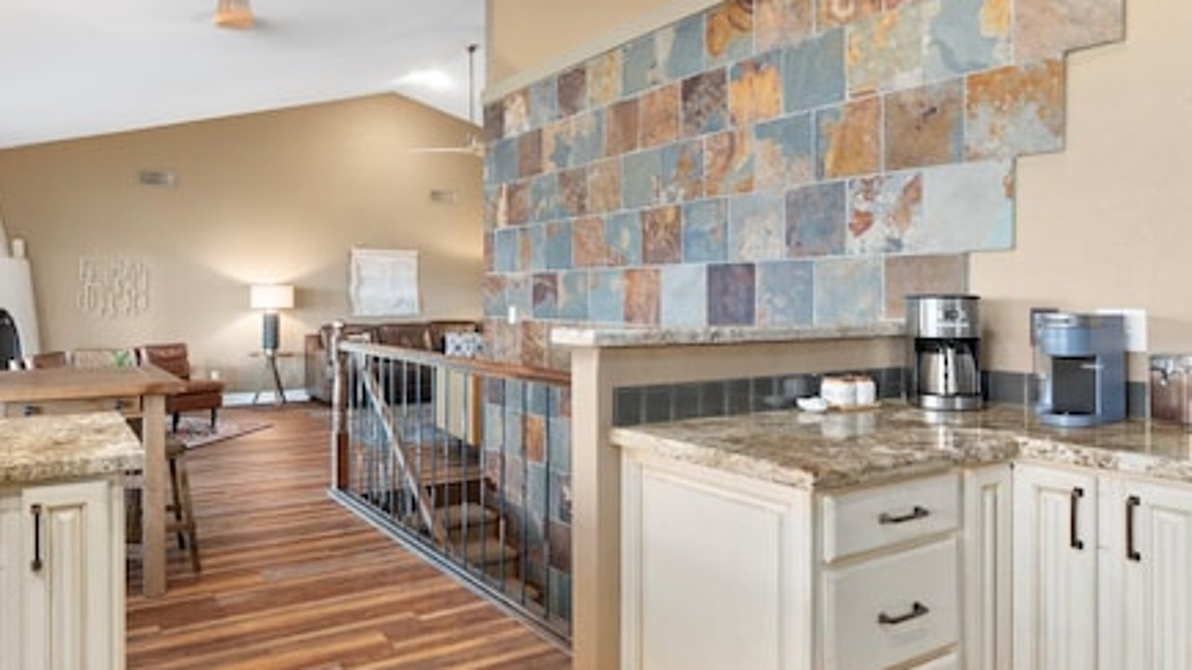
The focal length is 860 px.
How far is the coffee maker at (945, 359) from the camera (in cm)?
251.8
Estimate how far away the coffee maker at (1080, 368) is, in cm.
226.8
